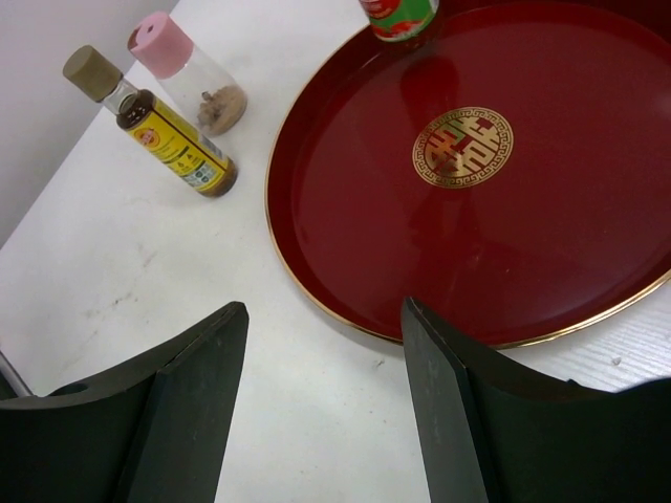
Tell me the sideways offset of the tall bottle at (145, 117) relative to the end effector. Answer in a sentence. For the fingers to line up with the tall bottle at (145, 117), the hand should shift 139 millimetres left.
Tell me the sideways distance I'd have to cover to line up with the gold emblem. Answer in a sentence. In the left-right direction, the gold emblem is displaced from the claw by 97 millimetres right.
Guess how far the gold emblem is from the lens. Answer in a sentence. The distance from the camera to the gold emblem is 294 millimetres.
